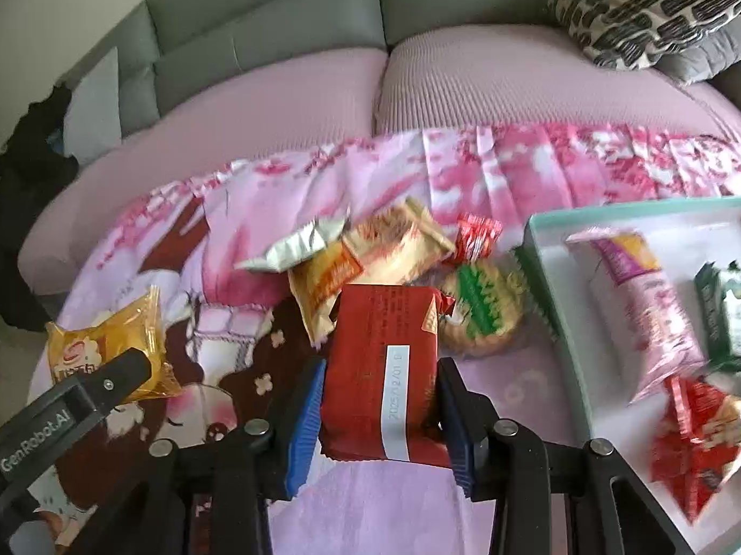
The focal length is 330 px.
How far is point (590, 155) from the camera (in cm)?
24.0
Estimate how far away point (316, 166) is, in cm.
31.0
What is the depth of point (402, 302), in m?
0.122
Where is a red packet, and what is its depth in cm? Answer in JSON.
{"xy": [378, 409], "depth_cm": 9.7}
